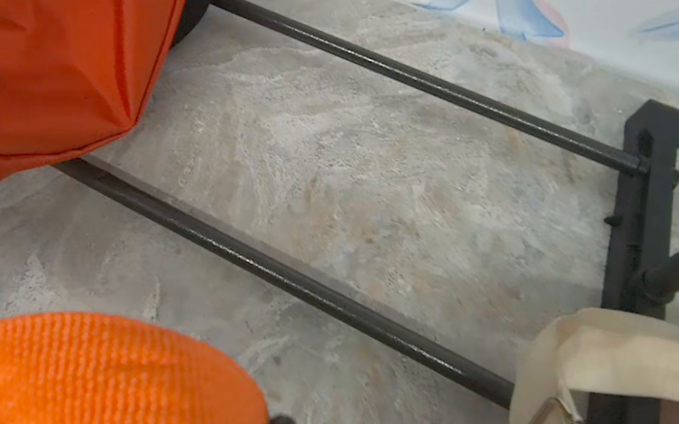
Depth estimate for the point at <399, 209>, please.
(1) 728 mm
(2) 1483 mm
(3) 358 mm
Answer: 3
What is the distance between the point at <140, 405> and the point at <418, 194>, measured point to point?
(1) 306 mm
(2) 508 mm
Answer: 1
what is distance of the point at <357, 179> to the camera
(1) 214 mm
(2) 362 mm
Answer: 2
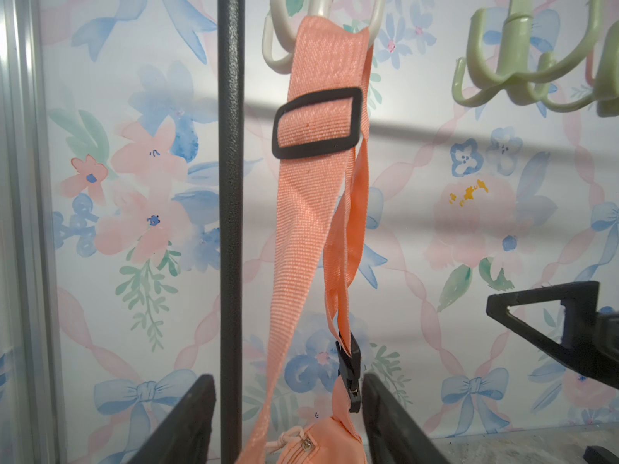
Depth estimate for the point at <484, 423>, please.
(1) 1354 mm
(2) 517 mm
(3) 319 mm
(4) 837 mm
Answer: 2
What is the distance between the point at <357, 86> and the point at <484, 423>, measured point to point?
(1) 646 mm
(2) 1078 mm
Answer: 1
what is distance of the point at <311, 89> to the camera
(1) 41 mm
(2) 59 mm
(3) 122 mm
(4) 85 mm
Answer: 3
